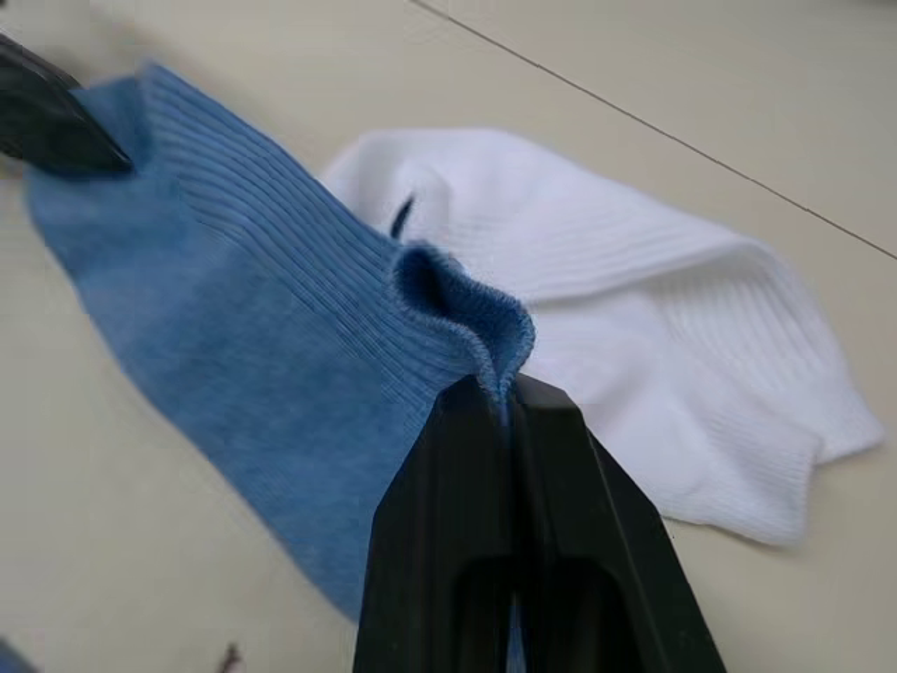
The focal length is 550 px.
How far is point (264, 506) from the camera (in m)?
0.120
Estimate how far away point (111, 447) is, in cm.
12.9
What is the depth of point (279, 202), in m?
0.149
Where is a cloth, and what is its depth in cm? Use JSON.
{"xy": [695, 354], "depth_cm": 15.1}
